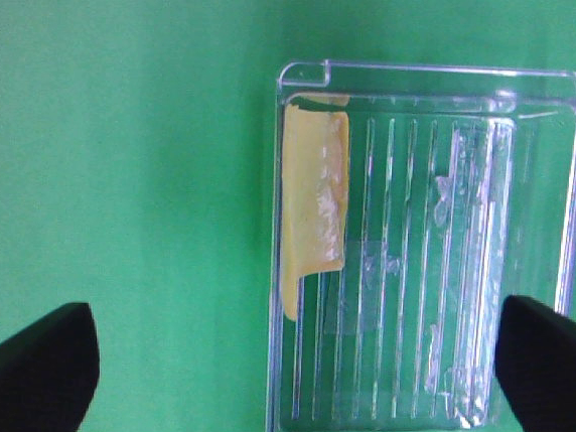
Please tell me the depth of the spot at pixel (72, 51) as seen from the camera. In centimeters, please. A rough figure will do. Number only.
23
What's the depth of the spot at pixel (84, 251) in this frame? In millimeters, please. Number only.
252
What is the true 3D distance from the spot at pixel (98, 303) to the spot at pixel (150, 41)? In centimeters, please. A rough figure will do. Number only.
13
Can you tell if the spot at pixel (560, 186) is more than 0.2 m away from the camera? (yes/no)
yes
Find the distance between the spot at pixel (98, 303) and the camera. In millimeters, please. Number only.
257
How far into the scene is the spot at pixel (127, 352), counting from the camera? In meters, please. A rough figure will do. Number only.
0.26
